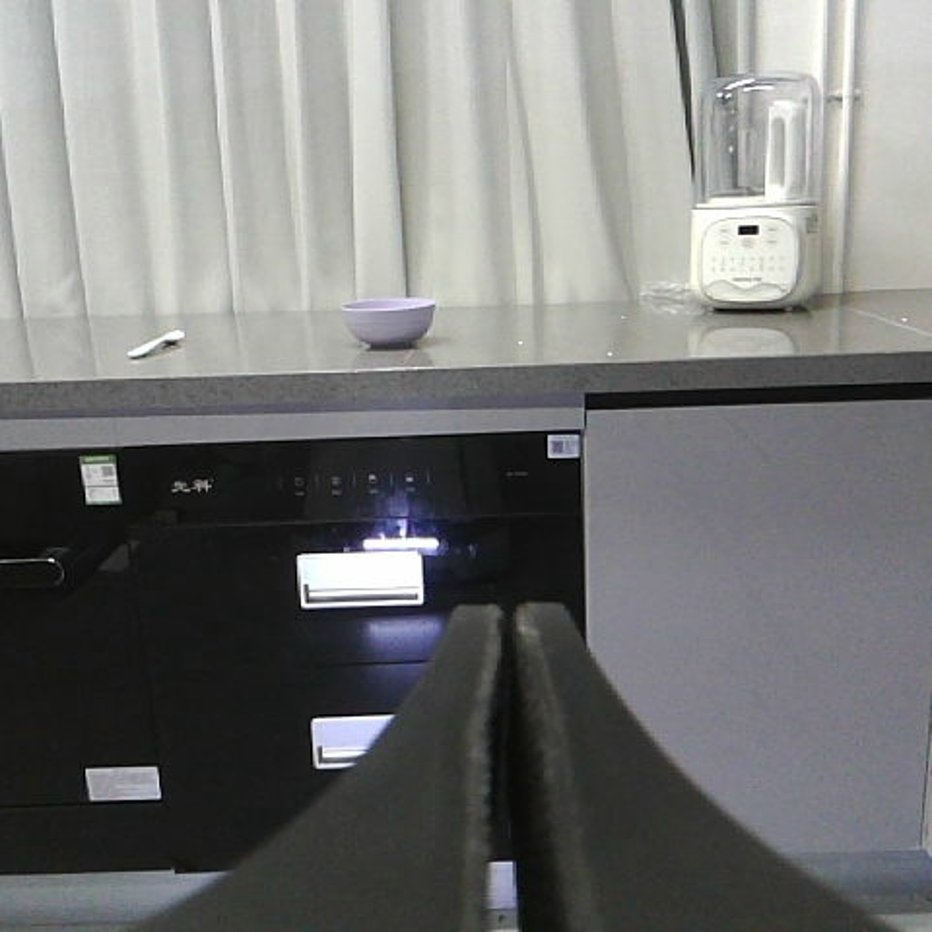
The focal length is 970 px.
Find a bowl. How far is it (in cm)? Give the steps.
Position in the image: (381, 321)
Endpoints: (346, 322), (430, 322)
Size in the image = 430 - 346 = 84 px
Physical size ≈ 11.2 cm
Distance from the camera = focal length * physical size / size in the image = 970 * 11.2 / 84 = 129.3 cm
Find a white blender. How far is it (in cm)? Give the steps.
Position in the image: (756, 179)
Endpoints: (754, 308), (757, 77)
Size in the image = sqrt((757 - 754)^2 + (308 - 77)^2) = 231 px
Physical size ≈ 36.8 cm
Distance from the camera = focal length * physical size / size in the image = 970 * 36.8 / 231 = 154.5 cm
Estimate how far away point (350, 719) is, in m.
1.320
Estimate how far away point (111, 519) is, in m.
1.244
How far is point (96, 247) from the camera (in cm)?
177.6
